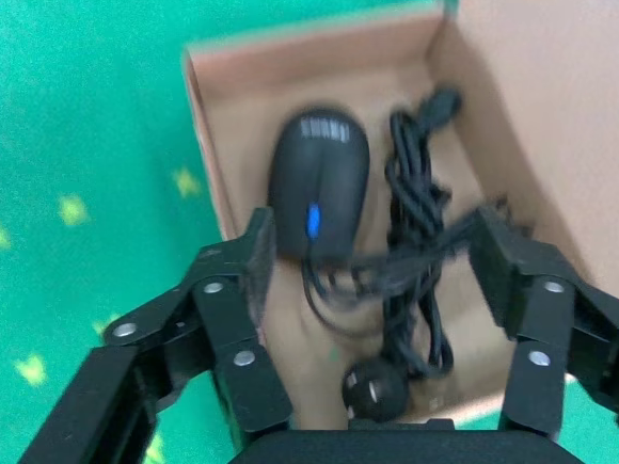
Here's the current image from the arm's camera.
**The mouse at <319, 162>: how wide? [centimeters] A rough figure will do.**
about 6 cm

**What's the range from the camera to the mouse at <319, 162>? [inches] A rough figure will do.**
about 12 in

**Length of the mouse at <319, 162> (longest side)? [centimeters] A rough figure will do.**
about 10 cm

